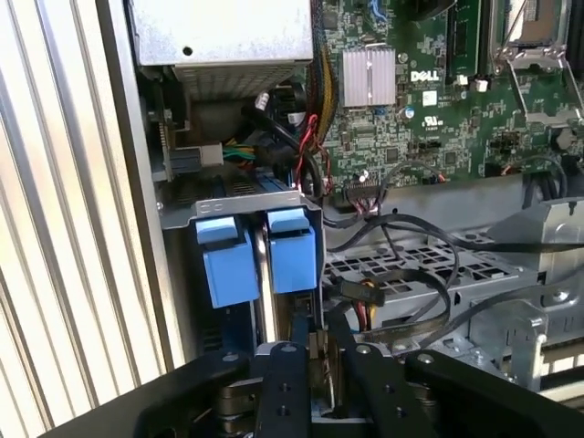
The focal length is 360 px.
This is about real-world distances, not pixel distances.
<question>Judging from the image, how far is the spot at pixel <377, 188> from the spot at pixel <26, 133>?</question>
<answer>0.276 metres</answer>
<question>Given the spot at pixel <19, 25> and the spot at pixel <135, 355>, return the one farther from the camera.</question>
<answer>the spot at pixel <135, 355></answer>
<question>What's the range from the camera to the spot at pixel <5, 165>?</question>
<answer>0.265 metres</answer>
